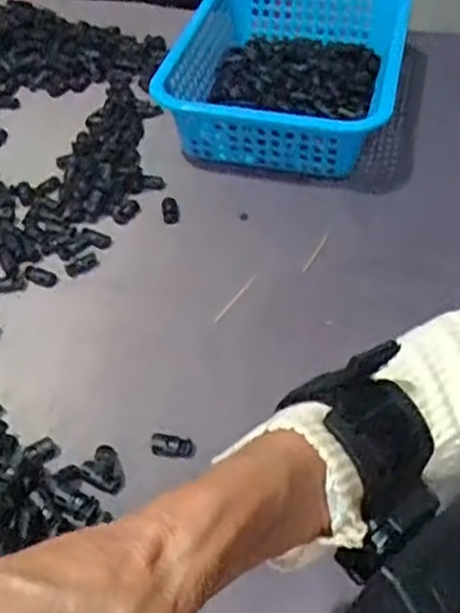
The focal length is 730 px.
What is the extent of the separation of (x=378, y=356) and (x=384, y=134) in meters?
0.441

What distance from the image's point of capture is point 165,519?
0.693 feet

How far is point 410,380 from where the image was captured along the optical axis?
0.934ft

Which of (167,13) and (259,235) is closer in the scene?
(259,235)

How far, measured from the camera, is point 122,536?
204 millimetres

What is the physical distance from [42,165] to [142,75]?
0.621 ft

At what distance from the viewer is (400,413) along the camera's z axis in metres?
0.267

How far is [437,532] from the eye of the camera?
268 mm

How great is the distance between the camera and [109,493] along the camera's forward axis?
1.522 ft

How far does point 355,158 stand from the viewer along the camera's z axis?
0.682m

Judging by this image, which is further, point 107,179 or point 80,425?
point 107,179

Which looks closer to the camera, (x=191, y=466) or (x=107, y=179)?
(x=191, y=466)

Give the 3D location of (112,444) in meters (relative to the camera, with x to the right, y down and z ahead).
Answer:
(-0.080, 0.093, 0.490)

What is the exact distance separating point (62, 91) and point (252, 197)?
0.902 ft

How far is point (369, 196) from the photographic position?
71.3 centimetres

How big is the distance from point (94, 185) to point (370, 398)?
470mm

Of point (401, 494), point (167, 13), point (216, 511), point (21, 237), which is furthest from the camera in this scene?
point (167, 13)

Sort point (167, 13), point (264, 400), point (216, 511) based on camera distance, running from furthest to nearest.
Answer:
1. point (167, 13)
2. point (264, 400)
3. point (216, 511)

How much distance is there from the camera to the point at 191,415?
51.4cm

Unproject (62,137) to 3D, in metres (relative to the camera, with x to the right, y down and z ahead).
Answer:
(-0.171, -0.172, 0.736)

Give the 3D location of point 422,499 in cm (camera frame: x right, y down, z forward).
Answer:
(7.1, 7.1, 26.9)

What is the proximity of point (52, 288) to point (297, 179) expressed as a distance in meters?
0.259

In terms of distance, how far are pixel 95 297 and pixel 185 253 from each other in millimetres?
92
